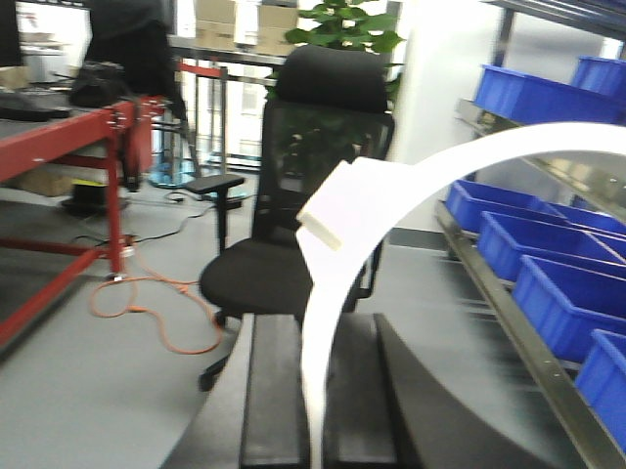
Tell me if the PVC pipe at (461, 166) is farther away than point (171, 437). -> no
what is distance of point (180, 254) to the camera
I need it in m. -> 2.57
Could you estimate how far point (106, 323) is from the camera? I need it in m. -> 1.92
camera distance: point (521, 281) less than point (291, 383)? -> no
